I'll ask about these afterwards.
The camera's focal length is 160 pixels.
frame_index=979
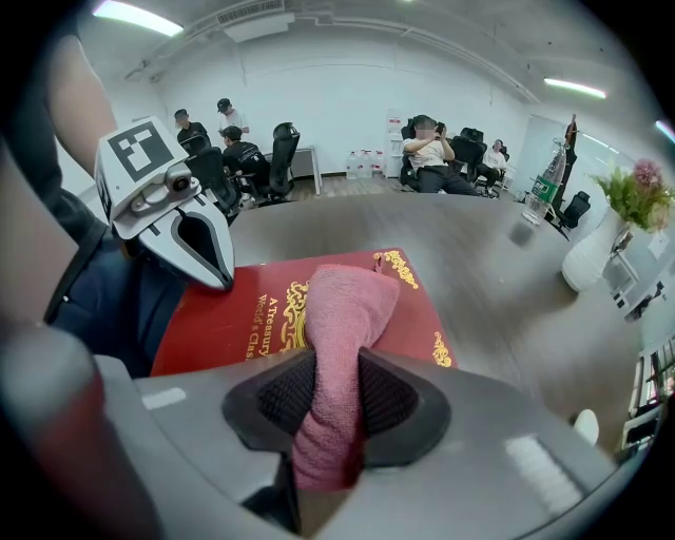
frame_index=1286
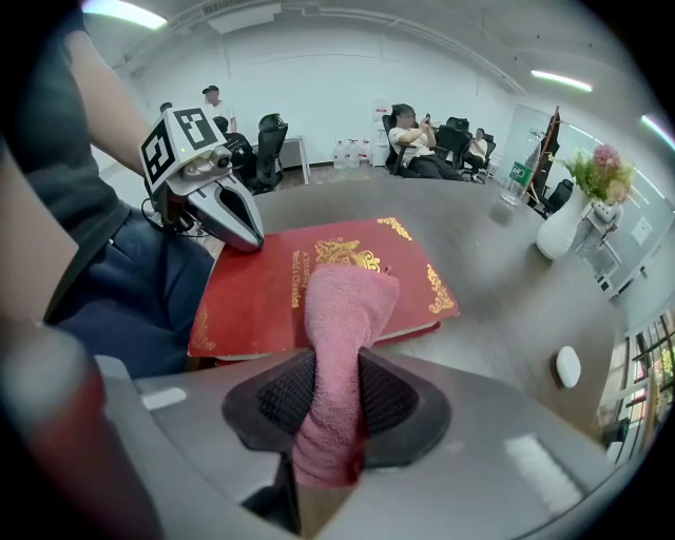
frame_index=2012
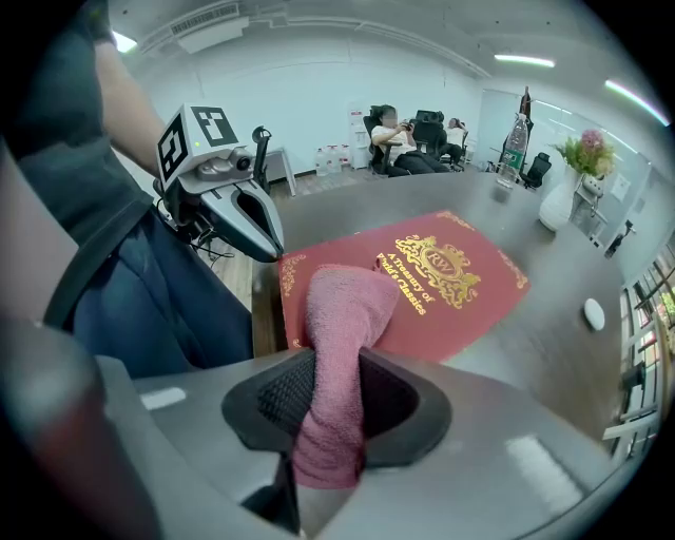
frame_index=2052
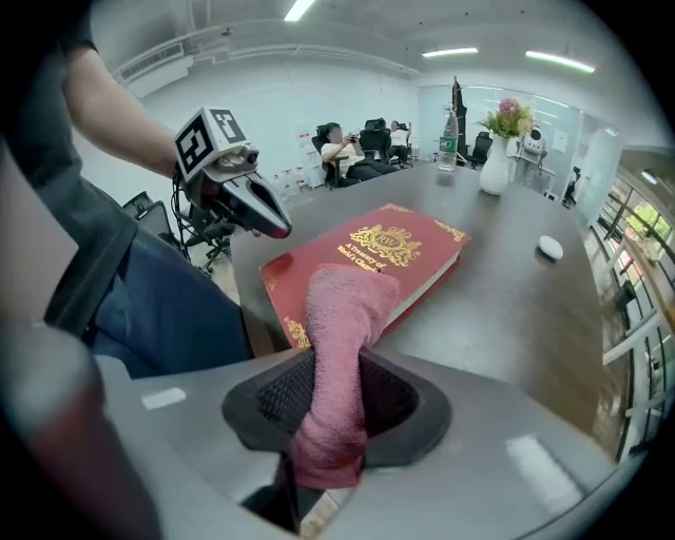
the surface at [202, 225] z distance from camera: 0.19 meters
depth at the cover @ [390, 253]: 0.20 meters
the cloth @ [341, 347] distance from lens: 0.09 meters
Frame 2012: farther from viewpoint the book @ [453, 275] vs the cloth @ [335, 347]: the book
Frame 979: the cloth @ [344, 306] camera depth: 0.11 meters
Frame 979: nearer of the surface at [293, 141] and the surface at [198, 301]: the surface at [198, 301]
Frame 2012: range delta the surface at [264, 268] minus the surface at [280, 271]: 0.08 meters
